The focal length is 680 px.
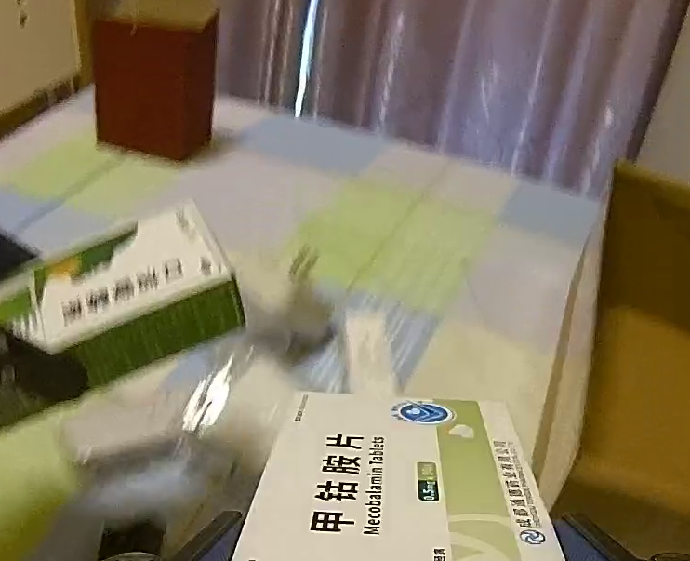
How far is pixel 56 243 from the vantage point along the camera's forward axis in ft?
1.806

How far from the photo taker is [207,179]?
2.162 ft

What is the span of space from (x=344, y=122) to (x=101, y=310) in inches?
60.05

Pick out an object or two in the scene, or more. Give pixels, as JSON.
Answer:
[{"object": "tablet box", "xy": [406, 535]}]

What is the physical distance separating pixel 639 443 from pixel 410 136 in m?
1.338

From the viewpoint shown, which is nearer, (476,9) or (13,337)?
(13,337)

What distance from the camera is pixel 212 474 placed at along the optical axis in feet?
1.266

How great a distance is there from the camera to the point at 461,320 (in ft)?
1.732

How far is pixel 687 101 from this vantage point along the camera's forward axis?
3.596ft

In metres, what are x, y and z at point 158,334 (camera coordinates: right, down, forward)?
(-0.070, 0.019, 0.254)

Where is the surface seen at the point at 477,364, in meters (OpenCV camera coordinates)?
(0.094, 0.059, 0.488)

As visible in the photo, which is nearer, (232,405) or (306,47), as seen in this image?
(232,405)

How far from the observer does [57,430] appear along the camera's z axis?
0.396m

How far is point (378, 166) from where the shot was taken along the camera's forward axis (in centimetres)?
72.2

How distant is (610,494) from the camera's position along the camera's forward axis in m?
0.246

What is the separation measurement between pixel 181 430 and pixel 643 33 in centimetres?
134.3

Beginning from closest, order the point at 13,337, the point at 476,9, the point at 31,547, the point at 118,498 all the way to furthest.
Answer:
1. the point at 13,337
2. the point at 31,547
3. the point at 118,498
4. the point at 476,9

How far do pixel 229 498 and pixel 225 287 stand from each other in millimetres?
167
